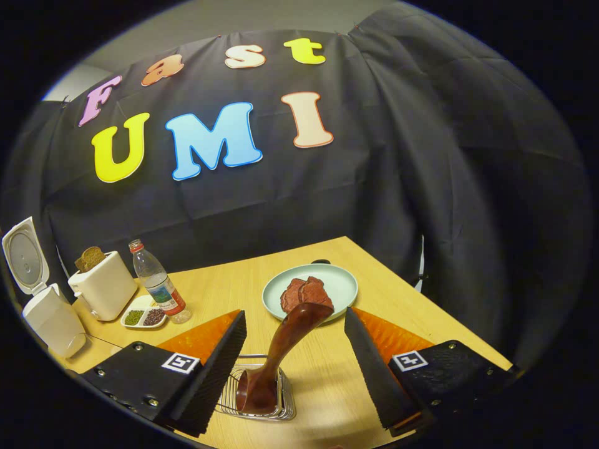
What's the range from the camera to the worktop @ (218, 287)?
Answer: About 0.480 m.
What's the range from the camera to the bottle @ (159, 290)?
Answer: About 0.304 m.
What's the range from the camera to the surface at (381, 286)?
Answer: About 0.366 m.
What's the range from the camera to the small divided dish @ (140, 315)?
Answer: About 0.340 m.
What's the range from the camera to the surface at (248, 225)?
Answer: About 0.707 m.
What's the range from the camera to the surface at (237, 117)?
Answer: About 0.630 m.
